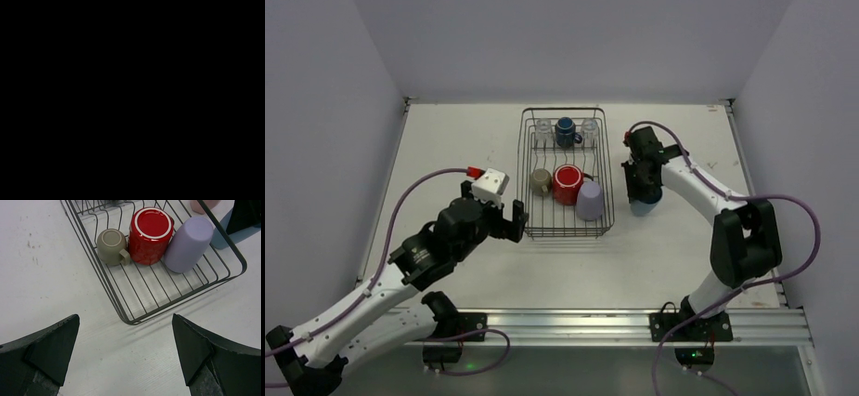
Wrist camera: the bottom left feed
how far do I still have to push forward to be even with the olive mug at pixel column 111, row 245
20.6cm more.
lateral delta fingertips to the olive mug at pixel column 111, row 245
Looks like 3.3cm left.
